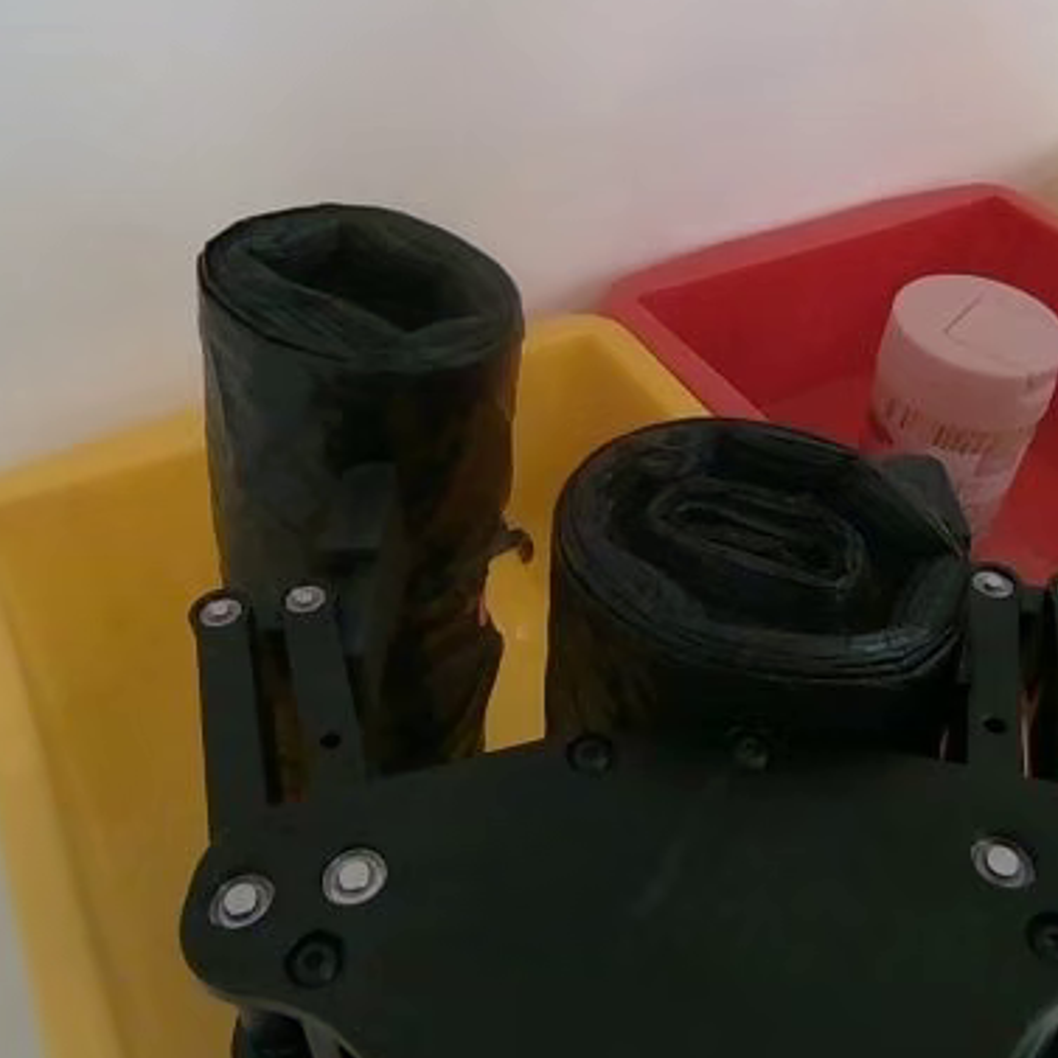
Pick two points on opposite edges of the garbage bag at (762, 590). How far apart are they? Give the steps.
Real size ≈ 5.3 cm
Opposite edges: (550, 570), (960, 609)
Apparent size = sqrt((960 - 550)^2 + (609 - 570)^2) = 412 px
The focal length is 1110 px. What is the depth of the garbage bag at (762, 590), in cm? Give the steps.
Depth = focal length * real size / apparent size = 1110 * 5.3 / 412 = 14.3 cm
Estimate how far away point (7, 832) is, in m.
0.193
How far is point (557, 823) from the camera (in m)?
0.114
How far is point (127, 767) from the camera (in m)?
0.270
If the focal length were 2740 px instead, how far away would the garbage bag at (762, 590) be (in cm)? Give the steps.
Depth = focal length * real size / apparent size = 2740 * 5.3 / 412 = 35.2 cm
